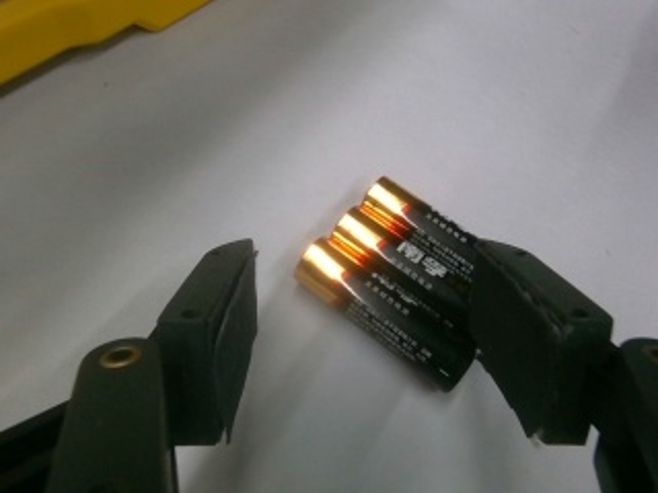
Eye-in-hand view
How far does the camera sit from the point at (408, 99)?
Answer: Approx. 16.9 cm
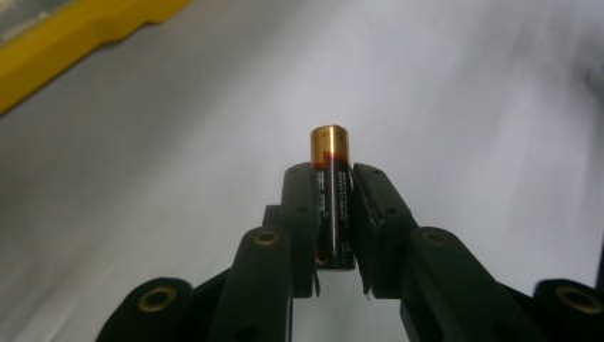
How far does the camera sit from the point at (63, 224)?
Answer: Approx. 13.0 cm
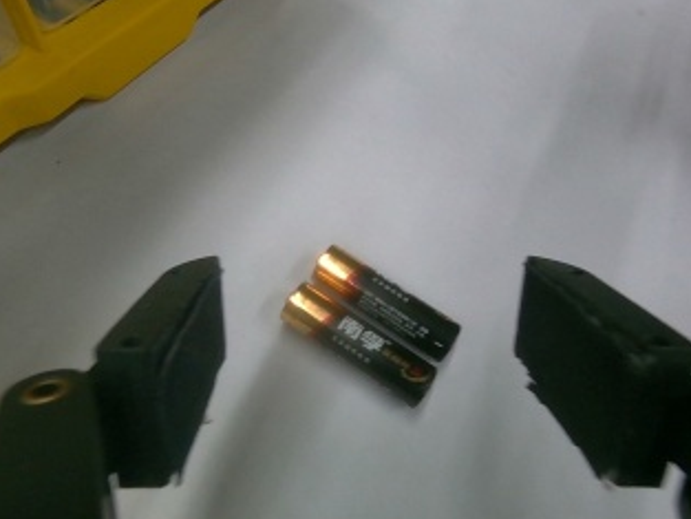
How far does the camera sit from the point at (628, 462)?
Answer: Approx. 7.3 cm
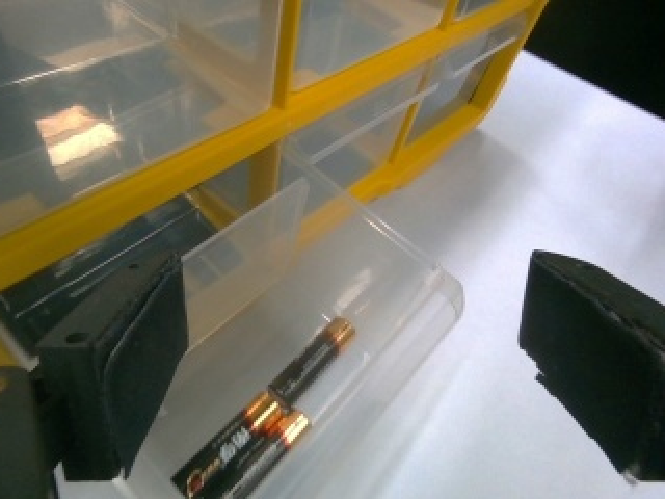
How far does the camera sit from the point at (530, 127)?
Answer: Approx. 42.6 cm
